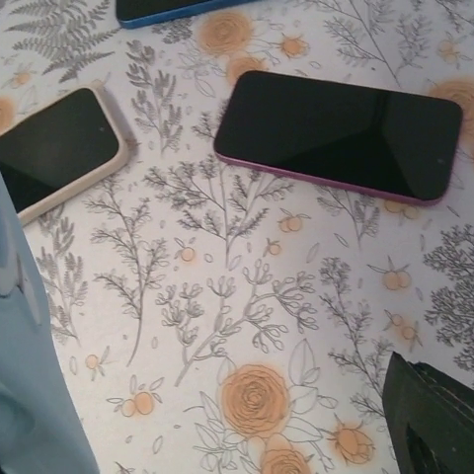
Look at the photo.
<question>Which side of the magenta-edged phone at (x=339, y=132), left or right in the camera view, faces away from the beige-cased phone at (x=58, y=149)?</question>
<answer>Right</answer>
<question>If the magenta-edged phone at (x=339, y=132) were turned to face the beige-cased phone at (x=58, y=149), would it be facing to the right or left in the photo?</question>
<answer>Left</answer>
